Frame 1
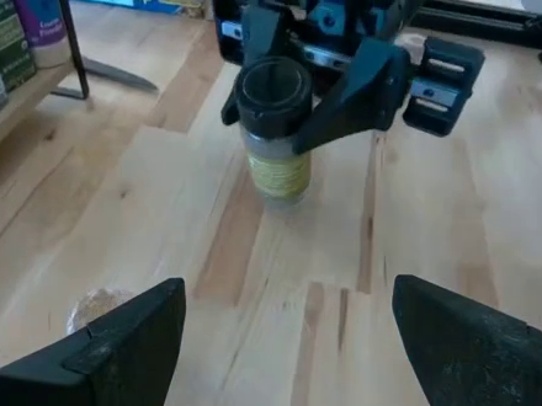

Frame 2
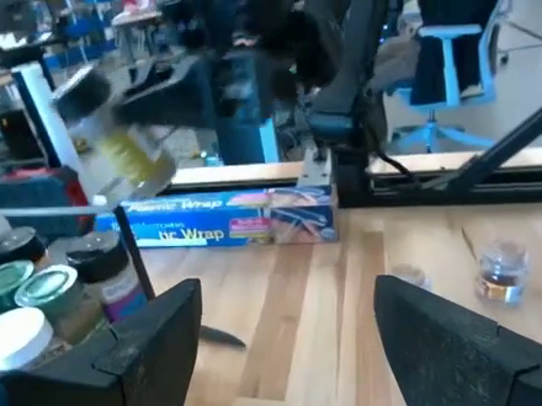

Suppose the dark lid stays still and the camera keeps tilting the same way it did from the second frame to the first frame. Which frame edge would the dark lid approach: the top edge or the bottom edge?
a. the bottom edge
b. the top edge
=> b
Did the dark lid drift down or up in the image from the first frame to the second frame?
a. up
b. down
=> b
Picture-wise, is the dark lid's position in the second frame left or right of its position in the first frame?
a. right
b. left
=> b
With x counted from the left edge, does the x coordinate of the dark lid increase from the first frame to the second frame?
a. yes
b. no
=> b
